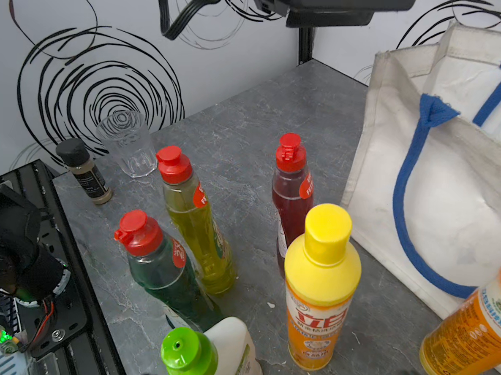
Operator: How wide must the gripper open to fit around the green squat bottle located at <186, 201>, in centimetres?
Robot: 3.8
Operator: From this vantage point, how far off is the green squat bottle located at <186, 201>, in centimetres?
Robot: 28.8
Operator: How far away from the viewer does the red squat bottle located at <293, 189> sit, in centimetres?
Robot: 28.7
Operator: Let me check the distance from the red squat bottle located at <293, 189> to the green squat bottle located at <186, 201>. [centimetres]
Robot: 10.9
